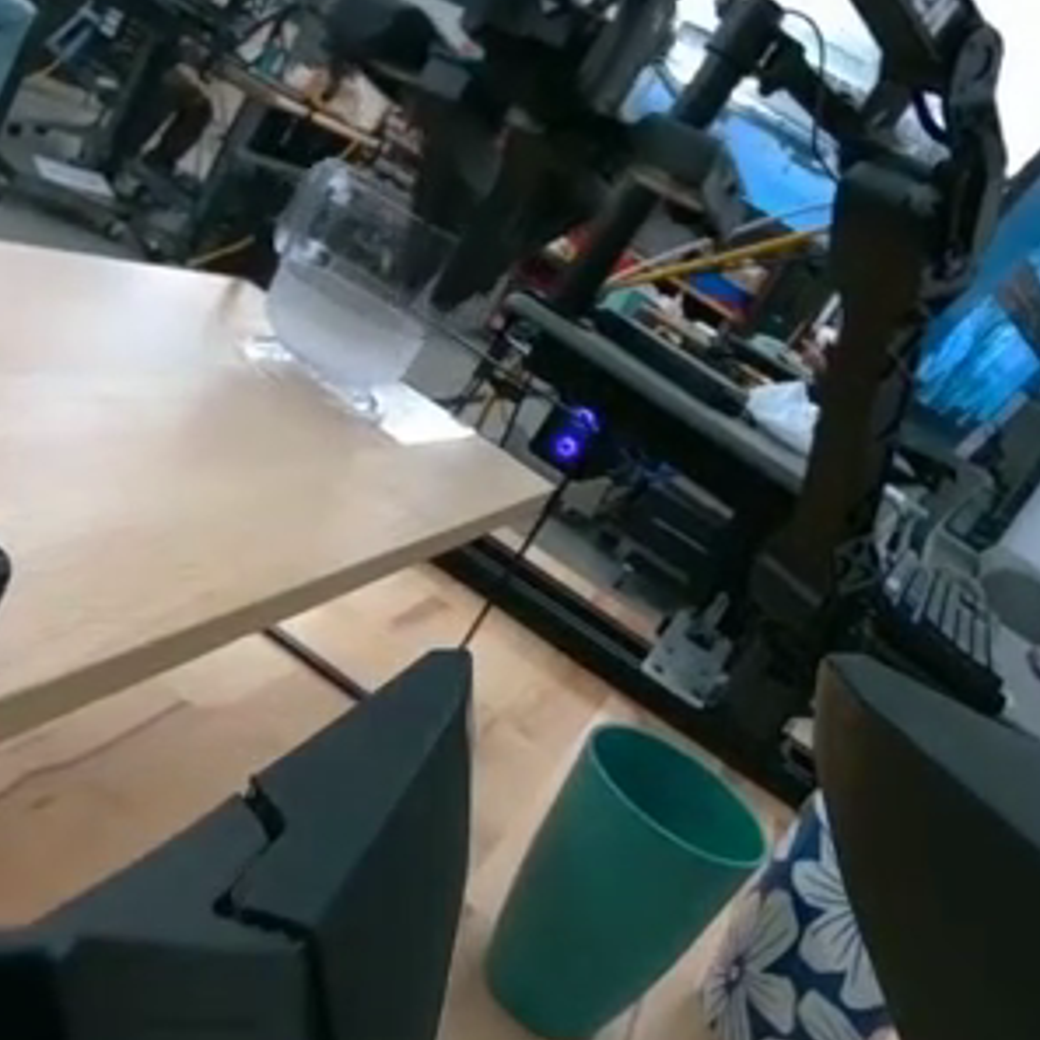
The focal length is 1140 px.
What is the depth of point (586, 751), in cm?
42.8
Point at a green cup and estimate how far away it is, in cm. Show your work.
Location: (649, 845)
Opposite edges: (506, 1007), (701, 768)
Size in pixels = √((701 − 506)² + (1007 − 768)²) = 308 px
Actual size ≈ 11.8 cm
Distance = focal length × actual size ÷ size in pixels = 1140 × 11.8 ÷ 308 = 43.7 cm
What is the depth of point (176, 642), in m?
0.26
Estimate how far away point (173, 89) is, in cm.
363.1
